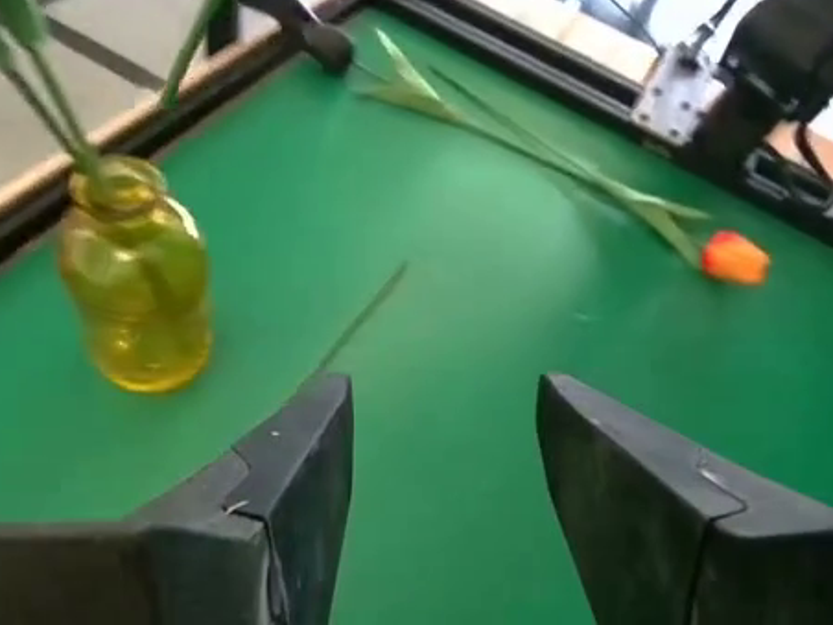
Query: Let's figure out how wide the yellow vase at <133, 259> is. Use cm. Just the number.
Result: 5.9
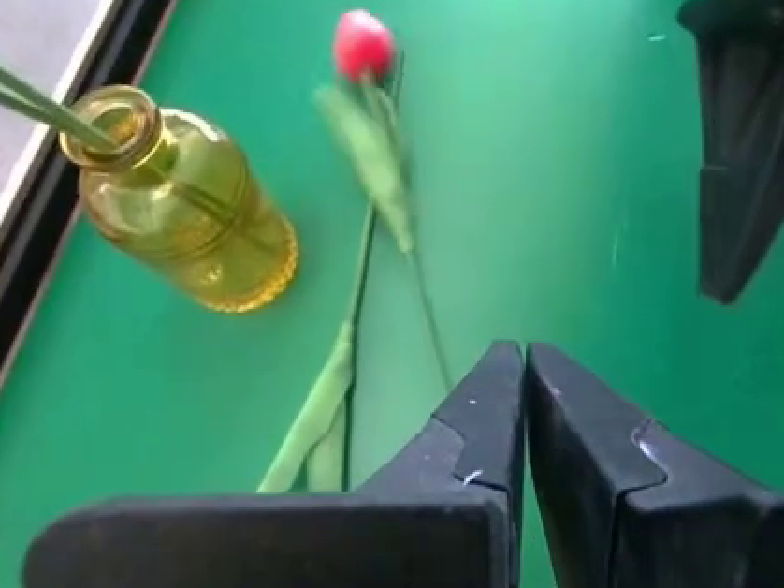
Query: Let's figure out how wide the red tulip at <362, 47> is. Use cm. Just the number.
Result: 3.5
